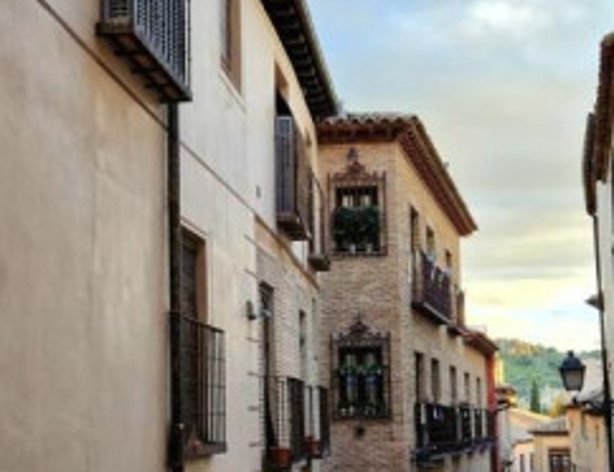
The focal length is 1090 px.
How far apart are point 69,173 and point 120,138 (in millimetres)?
1049

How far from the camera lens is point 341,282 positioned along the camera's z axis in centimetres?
2214

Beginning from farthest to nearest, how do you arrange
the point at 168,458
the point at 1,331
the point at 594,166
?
the point at 594,166 > the point at 168,458 > the point at 1,331

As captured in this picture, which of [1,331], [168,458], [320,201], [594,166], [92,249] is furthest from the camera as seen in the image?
[594,166]

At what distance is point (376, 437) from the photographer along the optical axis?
21.4 m

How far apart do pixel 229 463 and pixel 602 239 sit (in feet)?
43.3

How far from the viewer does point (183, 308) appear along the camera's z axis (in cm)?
927

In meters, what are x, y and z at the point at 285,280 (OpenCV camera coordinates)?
(-0.28, 0.57, 13.79)

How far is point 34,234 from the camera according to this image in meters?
5.77

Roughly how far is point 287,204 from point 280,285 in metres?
1.02

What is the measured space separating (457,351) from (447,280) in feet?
11.9

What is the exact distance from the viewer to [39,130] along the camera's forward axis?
19.5 feet

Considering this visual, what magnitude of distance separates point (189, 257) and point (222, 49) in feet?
9.03

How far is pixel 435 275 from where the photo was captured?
25.2m

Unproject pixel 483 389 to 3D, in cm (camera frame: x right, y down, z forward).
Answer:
(592, 518, 3650)

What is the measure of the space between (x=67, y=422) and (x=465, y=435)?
22.6m

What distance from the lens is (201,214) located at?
9.58 m

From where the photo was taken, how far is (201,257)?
9.75 m

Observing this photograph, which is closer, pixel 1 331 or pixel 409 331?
pixel 1 331

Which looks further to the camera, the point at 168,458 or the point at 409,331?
the point at 409,331

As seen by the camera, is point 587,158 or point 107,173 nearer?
point 107,173

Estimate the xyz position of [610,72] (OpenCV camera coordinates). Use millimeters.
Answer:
(4026, -2161, 14715)

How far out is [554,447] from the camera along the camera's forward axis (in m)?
63.9
